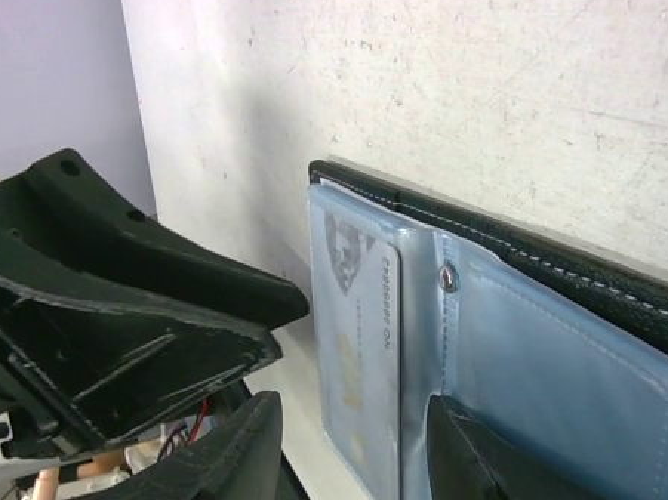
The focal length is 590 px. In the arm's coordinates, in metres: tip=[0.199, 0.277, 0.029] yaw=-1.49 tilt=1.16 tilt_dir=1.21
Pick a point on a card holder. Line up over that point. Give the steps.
Card holder: pixel (422, 315)
Spot straight below the gripper: (397, 394)
Error right in the picture ≈ 0.006 m
Error up in the picture ≈ 0.026 m
Picture right, in the arm's axes = (cos(yaw), sin(yaw)) = (cos(-1.49), sin(-1.49)) = (0.081, -0.997)
Picture up, in the arm's axes = (-sin(yaw), cos(yaw)) = (0.997, 0.081)
Move = error right × picture right + error up × picture up = 0.006 × (0.081, -0.997) + 0.026 × (0.997, 0.081) = (0.026, -0.004) m
Goal = tip + move = (0.199, 0.277) + (0.026, -0.004) = (0.225, 0.273) m
Length of the move = √(0.026² + (-0.004)²) = 0.026 m
Lined up already (within 0.02 m)? 0.026 ≥ 0.02, so no
